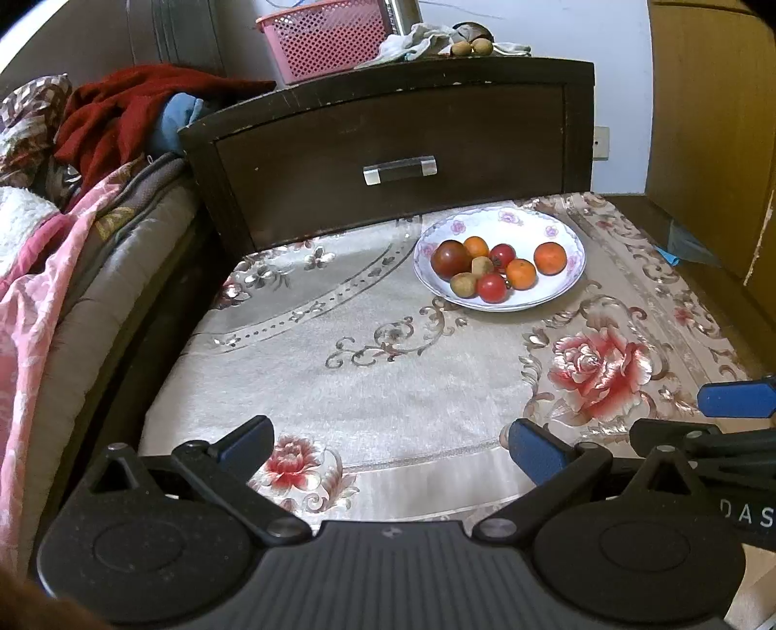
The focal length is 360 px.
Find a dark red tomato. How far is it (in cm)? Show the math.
Pixel: (491, 287)
Edges: (476, 288), (506, 288)
Span in the image = 506 - 476 = 30 px
True span ≈ 2.8 cm
Depth = focal length * true span / span in the image = 360 * 2.8 / 30 = 33.6 cm
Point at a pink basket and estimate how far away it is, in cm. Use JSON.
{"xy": [330, 36], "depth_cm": 43.7}
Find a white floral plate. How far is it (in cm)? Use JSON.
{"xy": [515, 226], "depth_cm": 39.7}
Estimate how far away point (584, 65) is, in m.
0.304
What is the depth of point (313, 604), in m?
0.040
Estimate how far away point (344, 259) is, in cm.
44.1
